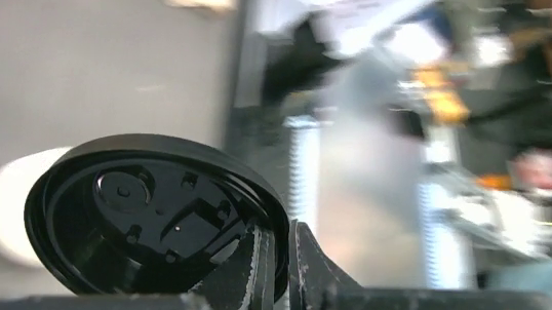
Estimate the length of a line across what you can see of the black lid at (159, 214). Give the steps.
True span ≈ 8.8 cm
Edge pixels: (25, 212), (286, 217)
Span in pixels = √((286 − 25)² + (217 − 212)²) = 261 px
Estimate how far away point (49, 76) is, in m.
0.425
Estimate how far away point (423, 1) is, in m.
0.453
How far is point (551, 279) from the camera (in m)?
0.971
